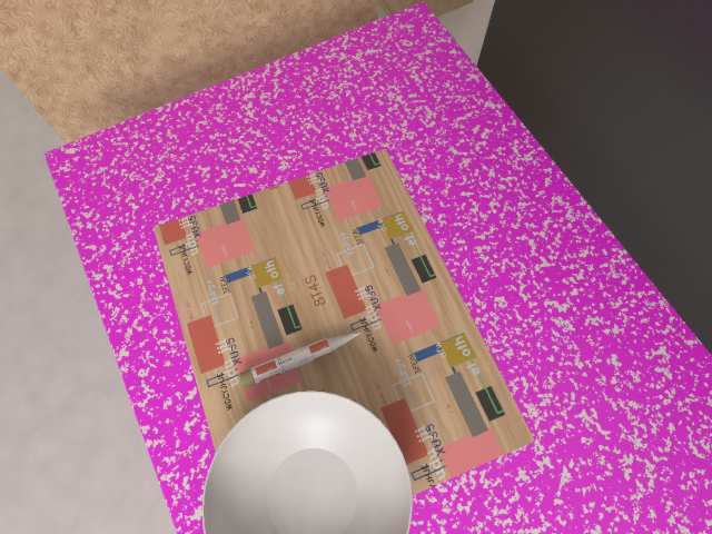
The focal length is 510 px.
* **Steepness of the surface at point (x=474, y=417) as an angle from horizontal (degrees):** 0 degrees
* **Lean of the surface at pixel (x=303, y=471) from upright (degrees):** 90 degrees
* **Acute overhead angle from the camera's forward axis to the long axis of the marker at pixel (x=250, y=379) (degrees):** 68 degrees
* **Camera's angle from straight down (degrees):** 23 degrees
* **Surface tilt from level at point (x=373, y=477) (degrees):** 28 degrees
